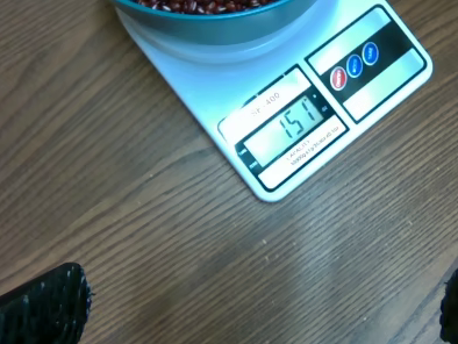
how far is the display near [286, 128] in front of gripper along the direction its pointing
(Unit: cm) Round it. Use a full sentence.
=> Along where the gripper points, the separation between its tips and the display near [286, 128] is 16 cm.
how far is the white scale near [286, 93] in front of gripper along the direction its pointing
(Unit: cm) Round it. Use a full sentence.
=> Along where the gripper points, the separation between its tips and the white scale near [286, 93] is 17 cm.
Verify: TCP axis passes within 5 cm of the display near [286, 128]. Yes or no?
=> Yes
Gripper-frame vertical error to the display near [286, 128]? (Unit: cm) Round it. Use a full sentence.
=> The up/down move of the end effector in its own frame that lines it up with the display near [286, 128] is 2 cm down.
